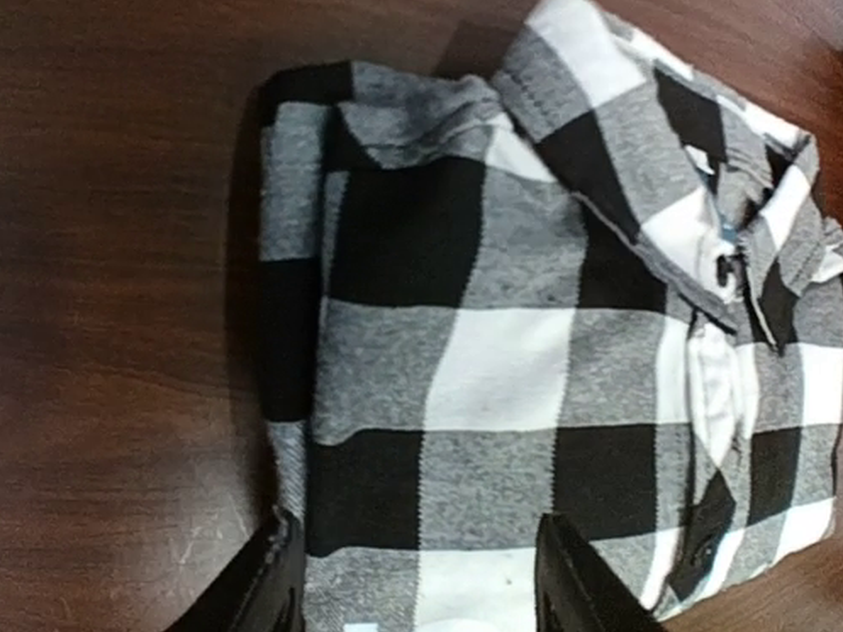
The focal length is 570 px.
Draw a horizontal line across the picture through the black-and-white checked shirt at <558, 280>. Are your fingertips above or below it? below
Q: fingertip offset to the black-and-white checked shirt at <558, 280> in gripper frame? right 3.8 cm, up 1.6 cm and forward 7.2 cm
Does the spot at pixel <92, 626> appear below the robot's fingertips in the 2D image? yes
